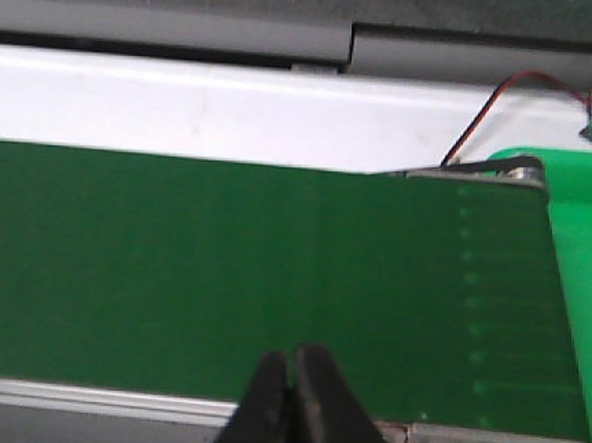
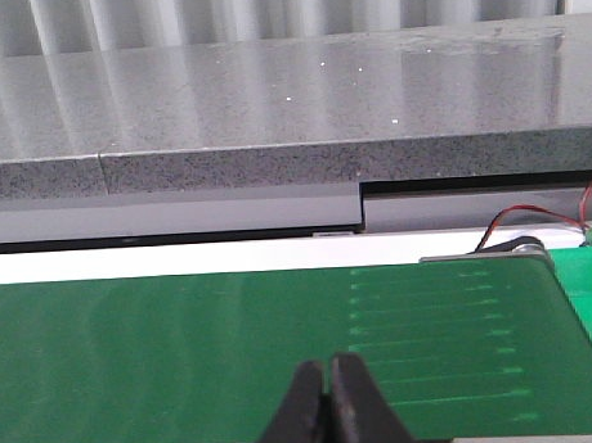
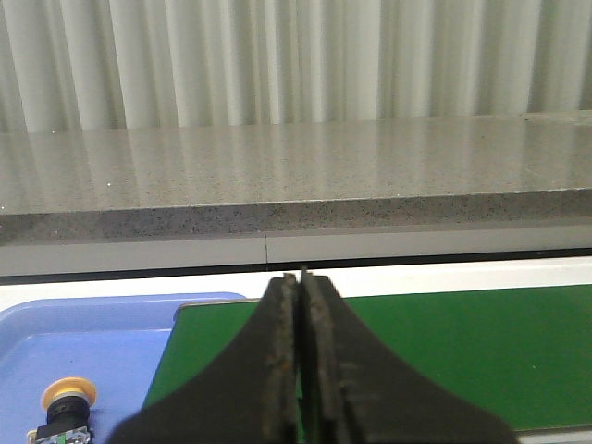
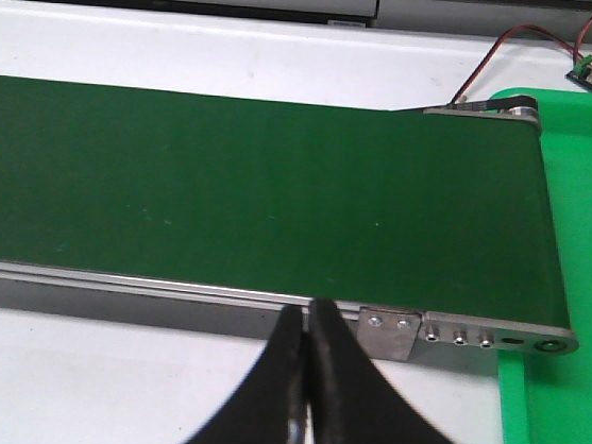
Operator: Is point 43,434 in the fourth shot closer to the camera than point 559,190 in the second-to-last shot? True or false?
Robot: True
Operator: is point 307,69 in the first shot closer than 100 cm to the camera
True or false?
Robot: True
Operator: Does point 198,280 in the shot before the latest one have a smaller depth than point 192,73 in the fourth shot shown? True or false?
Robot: False
